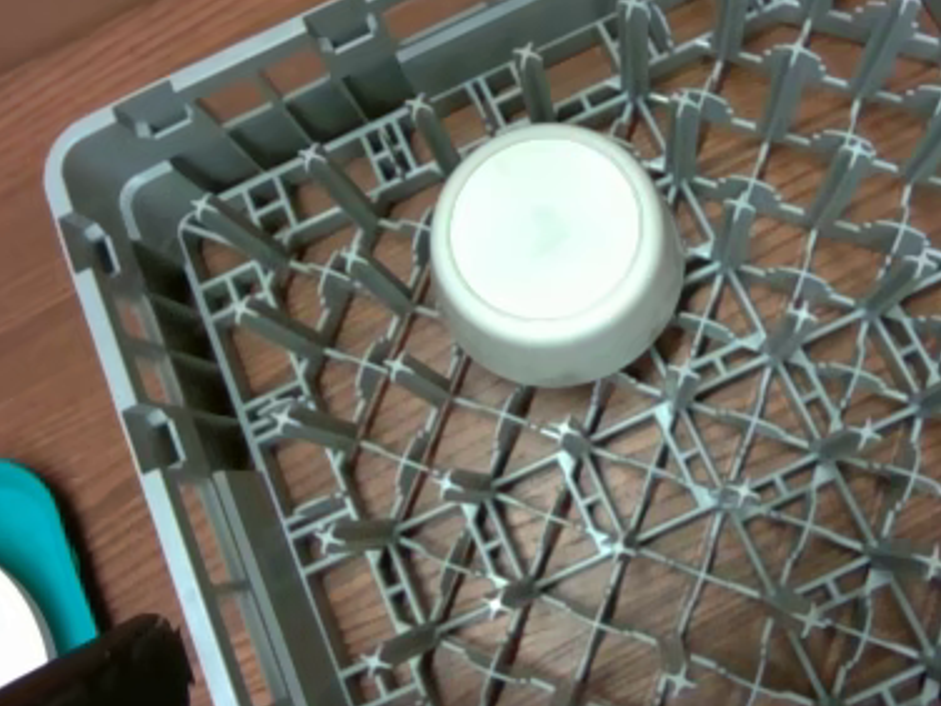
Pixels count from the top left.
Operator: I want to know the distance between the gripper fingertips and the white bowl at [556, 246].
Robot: 25.4 cm
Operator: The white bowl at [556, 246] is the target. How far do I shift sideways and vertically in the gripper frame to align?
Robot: left: 0.4 cm; down: 2.4 cm
